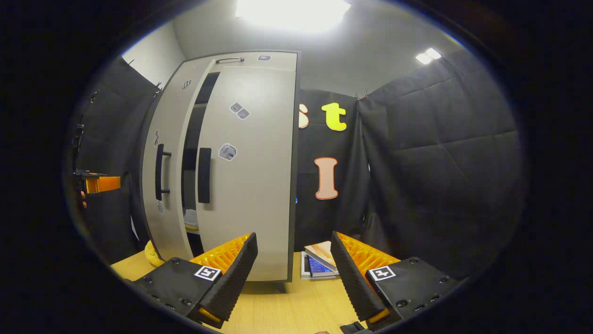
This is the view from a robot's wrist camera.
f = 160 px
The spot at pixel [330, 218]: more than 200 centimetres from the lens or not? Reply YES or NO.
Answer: NO
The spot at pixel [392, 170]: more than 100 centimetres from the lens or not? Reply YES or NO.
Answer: NO
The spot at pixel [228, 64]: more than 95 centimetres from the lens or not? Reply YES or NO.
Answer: NO
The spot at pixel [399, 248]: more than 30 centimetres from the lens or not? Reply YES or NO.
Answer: YES
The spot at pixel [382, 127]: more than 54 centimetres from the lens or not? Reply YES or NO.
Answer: YES
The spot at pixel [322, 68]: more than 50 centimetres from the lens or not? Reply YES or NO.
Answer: YES
